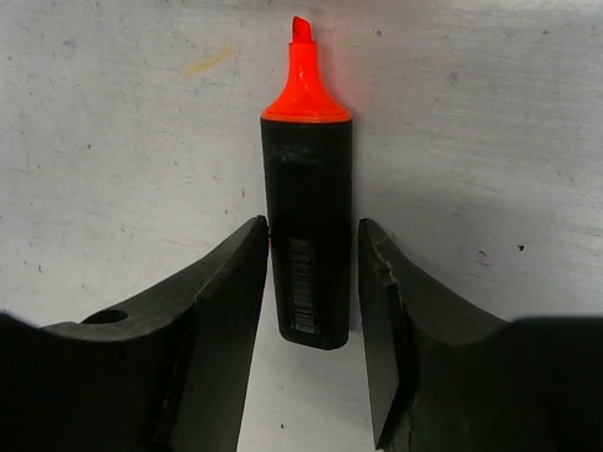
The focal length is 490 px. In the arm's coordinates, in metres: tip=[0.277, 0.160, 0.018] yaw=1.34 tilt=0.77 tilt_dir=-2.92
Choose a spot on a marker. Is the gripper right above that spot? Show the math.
Marker: pixel (305, 127)
Where the gripper would land: (311, 231)
Offset right in the image ≈ 0.003 m
Offset up in the image ≈ 0.032 m
Image right, in the arm's axes = (cos(yaw), sin(yaw)) = (cos(1.34), sin(1.34)) = (0.229, 0.973)
Image up, in the arm's axes = (-sin(yaw), cos(yaw)) = (-0.973, 0.229)
Move = offset right × image right + offset up × image up = 0.003 × (0.229, 0.973) + 0.032 × (-0.973, 0.229) = (-0.030, 0.010) m
New position = tip + move = (0.277, 0.160) + (-0.030, 0.010) = (0.247, 0.170) m
Length of the move = √((-0.030)² + 0.010²) = 0.032 m
Lined up (within 0.02 m)? 0.032 ≥ 0.02, so no
